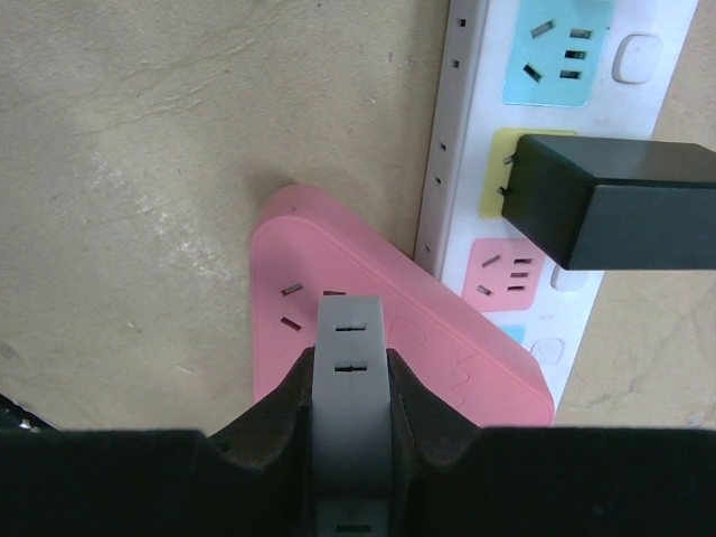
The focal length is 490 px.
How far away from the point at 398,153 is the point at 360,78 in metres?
0.033

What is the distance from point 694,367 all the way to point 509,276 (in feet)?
0.651

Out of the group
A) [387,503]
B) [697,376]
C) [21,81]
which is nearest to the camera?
[387,503]

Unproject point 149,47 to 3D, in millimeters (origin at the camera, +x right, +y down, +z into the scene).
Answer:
(-69, -73, 160)

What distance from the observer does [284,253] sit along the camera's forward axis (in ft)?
0.493

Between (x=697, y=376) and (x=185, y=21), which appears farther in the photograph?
(x=697, y=376)

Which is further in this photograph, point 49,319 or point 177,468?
point 49,319

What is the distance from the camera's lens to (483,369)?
0.574ft

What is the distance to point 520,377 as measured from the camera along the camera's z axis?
0.178 m

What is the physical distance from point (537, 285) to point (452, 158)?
0.070m

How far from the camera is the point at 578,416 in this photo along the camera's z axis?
11.94 inches

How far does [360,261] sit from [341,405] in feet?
0.199

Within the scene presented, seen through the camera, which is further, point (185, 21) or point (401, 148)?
point (401, 148)

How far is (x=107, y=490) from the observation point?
0.032 m

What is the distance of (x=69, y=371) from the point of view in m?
0.206

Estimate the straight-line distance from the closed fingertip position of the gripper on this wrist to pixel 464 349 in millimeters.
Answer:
45

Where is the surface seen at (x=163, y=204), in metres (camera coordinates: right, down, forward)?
(-0.074, -0.024, 0.184)

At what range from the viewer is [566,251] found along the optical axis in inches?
5.82

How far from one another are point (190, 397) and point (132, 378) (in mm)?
27

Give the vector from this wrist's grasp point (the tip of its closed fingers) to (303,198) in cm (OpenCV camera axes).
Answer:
(-1.6, -5.1, 1.1)

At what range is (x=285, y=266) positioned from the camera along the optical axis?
152 millimetres

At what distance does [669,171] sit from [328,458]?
132 mm

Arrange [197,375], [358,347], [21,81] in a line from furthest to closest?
[197,375] → [21,81] → [358,347]

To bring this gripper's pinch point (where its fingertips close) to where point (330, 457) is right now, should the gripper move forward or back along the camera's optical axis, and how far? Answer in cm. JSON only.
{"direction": "back", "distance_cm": 5.4}

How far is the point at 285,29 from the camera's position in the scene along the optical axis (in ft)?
0.548

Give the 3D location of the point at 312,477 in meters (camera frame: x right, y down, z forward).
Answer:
(-0.008, 0.035, 0.080)

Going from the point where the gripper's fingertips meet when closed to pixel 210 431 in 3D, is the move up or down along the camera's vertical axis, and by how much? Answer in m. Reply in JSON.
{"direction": "down", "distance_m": 0.052}
